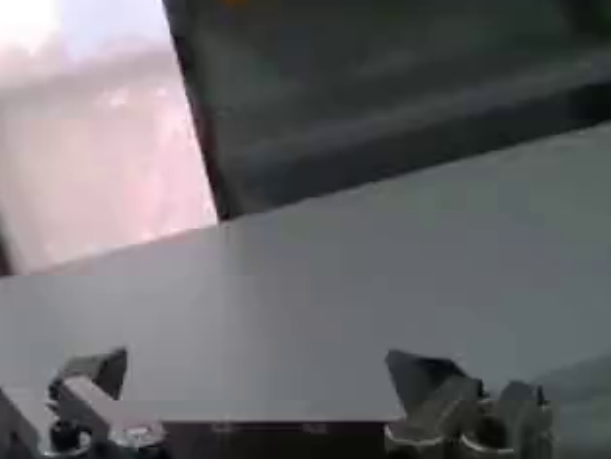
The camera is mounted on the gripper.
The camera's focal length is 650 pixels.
the depth at the surface at (514, 252)? Give it in centimetres. Digits only.
51
The surface at (233, 145): less than 240 centimetres from camera? True or false?
true
Camera-to-surface at (18, 69) range? Give it in centimetres. Digits only.
163
What's the 3D distance the surface at (514, 252) to the surface at (18, 69)? Give it in centimetres. Digits only.
152
Can you tell how far the surface at (295, 131) is from the camera? Give it in centimetres. Digits only.
126
Give me the range from the camera to the surface at (483, 151). Give it in centimetres. Digits only.
163
